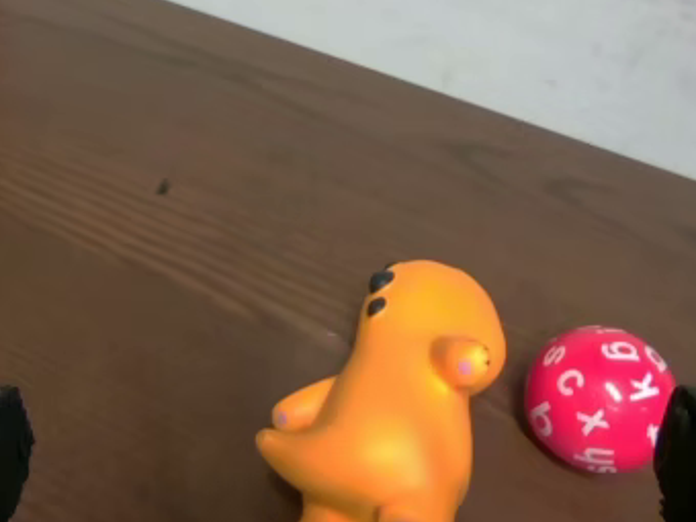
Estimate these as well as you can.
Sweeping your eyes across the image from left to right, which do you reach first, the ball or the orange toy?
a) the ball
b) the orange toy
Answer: b
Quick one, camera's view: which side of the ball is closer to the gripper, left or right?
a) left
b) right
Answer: a
